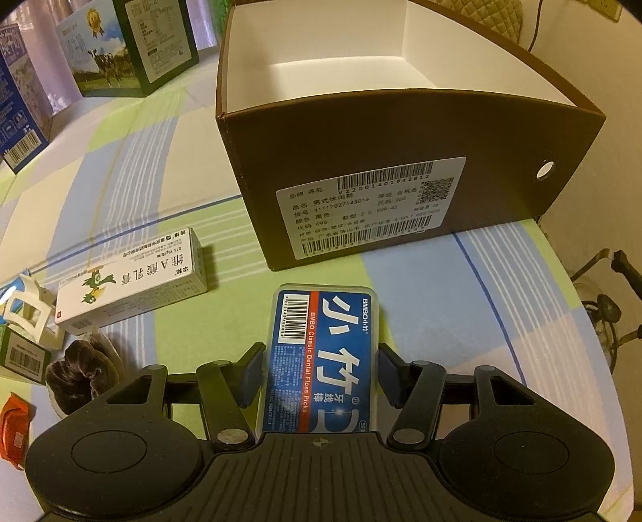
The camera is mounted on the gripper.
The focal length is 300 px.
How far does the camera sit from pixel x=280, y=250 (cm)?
Around 17.8 cm
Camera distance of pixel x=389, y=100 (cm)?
Around 10.2 cm
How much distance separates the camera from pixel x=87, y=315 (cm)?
Around 16.4 cm
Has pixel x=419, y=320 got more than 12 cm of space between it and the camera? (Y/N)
Y
